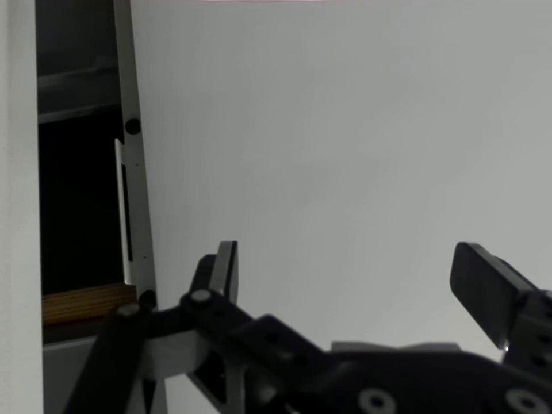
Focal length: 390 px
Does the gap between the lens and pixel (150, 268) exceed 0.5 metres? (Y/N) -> N.
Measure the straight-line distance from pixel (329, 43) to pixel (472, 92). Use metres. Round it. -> Around 0.12 metres.
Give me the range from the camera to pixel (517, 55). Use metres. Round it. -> Around 0.33 metres.
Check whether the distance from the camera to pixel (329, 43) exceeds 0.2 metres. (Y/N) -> Y.
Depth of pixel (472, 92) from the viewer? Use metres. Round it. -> Around 0.32 metres.
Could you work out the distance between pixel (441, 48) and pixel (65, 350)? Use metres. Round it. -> Around 0.40 metres.
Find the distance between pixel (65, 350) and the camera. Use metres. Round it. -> Around 0.32 metres.
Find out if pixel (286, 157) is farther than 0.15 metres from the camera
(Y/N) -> Y.
